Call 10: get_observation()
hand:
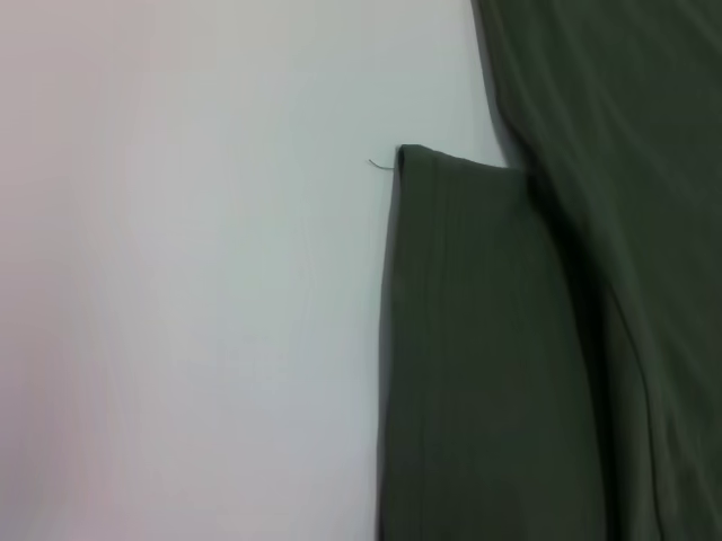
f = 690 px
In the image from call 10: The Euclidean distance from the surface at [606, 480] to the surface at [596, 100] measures 178 mm.
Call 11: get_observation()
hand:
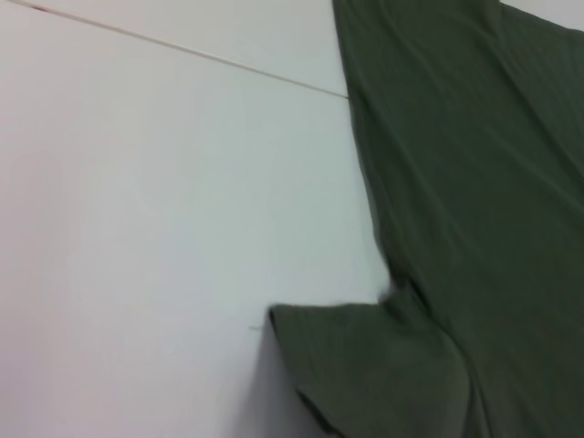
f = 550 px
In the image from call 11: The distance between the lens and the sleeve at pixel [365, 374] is 313 mm.
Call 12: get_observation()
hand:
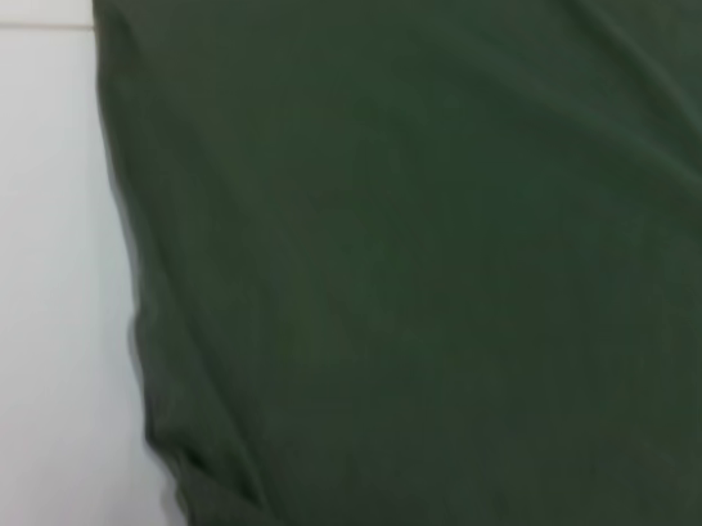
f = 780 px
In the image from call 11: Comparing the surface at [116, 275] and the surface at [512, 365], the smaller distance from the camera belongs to the surface at [116, 275].
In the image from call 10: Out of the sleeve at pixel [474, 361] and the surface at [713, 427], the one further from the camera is the surface at [713, 427].
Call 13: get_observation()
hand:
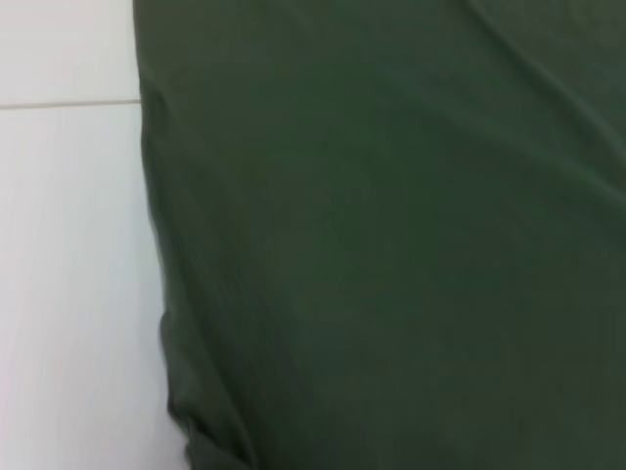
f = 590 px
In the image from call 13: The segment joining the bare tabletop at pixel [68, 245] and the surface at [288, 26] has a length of 182 mm.
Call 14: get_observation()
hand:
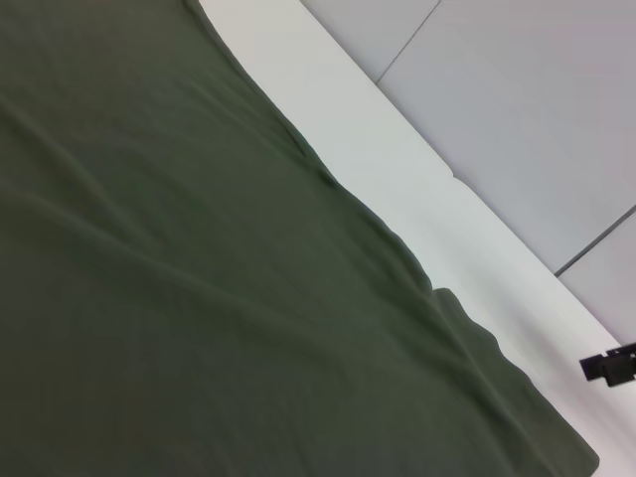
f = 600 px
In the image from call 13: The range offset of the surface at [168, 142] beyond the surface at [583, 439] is 55 mm.
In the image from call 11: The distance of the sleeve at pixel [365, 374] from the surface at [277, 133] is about 175 mm.
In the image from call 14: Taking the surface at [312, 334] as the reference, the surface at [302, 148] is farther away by 181 mm.
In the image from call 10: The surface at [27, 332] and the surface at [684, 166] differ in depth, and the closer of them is the surface at [27, 332].
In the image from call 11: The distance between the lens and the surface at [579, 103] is 606 mm.
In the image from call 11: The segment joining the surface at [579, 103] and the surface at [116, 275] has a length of 538 mm.
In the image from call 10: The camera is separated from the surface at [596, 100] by 328 mm.
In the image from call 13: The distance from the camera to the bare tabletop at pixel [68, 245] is 266 mm.
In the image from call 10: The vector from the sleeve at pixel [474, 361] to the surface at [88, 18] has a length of 171 mm.
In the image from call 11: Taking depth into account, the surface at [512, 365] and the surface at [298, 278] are 151 mm apart.
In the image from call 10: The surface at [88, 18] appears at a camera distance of 224 mm.
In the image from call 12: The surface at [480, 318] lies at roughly 275 mm from the camera.
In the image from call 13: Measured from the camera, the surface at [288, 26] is 354 mm away.
